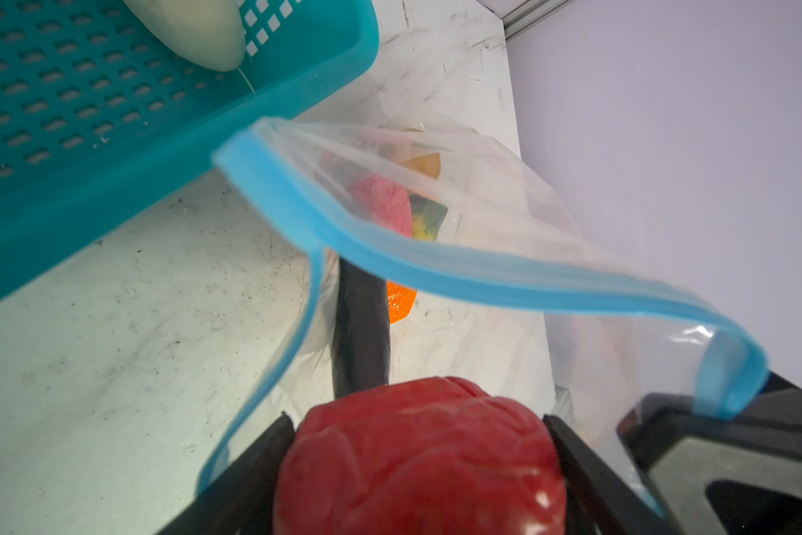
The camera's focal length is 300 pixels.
Operator: To grab the teal basket at x=117, y=117, should the gripper move toward the right or left side of the image?
Robot: left
Operator: If the camera pans steadily, which direction, right or left, makes the teal basket at x=117, y=117 drop out of view soonest?
Robot: right
